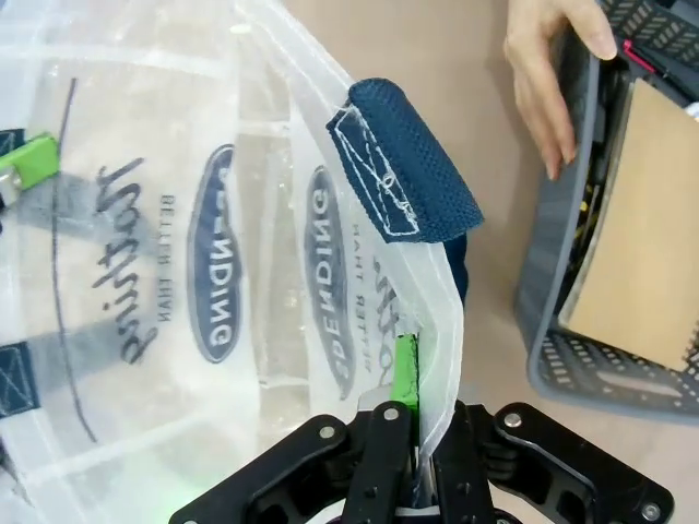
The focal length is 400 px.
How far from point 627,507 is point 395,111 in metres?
0.117

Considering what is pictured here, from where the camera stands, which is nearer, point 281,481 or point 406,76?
point 281,481

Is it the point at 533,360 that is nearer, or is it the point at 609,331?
the point at 533,360

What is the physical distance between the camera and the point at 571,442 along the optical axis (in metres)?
0.081

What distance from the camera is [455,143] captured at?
0.332 meters

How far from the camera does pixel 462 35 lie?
32.2 centimetres

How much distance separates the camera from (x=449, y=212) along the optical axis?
10.6 centimetres

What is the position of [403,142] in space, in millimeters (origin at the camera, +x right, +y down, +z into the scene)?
(17, -37, 107)

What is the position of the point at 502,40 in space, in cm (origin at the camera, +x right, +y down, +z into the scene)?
(15.1, -22.1, 31.2)

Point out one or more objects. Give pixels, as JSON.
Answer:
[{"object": "black lattice basket", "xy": [551, 329]}]

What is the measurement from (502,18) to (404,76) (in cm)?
12.1

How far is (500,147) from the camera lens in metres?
0.322

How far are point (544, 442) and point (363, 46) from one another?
1.229 feet

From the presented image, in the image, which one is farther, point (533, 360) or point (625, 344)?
point (625, 344)

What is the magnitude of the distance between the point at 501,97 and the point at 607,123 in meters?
0.103

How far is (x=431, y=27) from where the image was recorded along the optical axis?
0.328 meters

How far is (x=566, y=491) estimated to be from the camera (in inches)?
2.90

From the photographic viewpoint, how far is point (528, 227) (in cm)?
32.0
